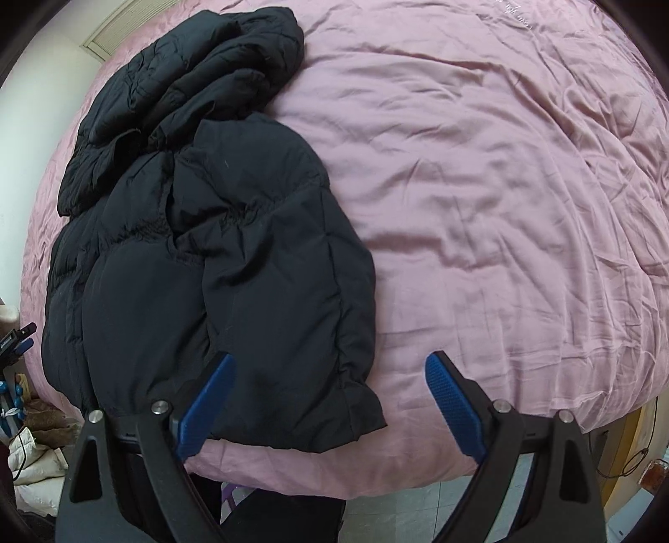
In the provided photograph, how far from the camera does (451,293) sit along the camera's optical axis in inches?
7.84

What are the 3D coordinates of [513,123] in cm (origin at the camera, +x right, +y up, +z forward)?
(18.9, 16.5, 18.1)

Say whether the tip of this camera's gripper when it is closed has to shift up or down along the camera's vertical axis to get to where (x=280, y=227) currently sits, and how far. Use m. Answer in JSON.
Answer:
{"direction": "up", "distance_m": 0.073}

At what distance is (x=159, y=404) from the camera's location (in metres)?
0.065

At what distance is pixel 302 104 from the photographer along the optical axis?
22.4 cm

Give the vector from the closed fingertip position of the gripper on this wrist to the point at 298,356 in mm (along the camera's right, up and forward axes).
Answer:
(-21, -7, 17)

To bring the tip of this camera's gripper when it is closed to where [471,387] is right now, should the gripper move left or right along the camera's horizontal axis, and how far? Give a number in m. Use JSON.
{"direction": "right", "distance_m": 0.050}

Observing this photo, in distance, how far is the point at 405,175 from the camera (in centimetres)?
20.1

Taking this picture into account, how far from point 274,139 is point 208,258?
0.109 m

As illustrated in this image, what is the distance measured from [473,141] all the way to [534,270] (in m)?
0.131

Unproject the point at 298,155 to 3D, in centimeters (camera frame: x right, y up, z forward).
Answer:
(-2.5, 9.6, 17.9)

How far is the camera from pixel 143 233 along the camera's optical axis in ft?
0.595

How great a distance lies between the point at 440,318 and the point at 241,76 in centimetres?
29.8

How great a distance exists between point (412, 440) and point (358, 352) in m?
0.107

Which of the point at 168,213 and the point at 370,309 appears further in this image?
the point at 168,213

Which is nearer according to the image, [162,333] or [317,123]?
[162,333]

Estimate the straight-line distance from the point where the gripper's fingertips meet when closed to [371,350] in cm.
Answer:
3.3

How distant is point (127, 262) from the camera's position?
17.9cm

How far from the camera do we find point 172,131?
0.675ft

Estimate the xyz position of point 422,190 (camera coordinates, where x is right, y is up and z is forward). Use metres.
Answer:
(0.076, 0.077, 0.199)

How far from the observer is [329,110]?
0.712 ft

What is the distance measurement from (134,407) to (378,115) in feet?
1.143

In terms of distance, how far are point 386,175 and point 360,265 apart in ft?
0.313

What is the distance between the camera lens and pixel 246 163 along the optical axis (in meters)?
0.181
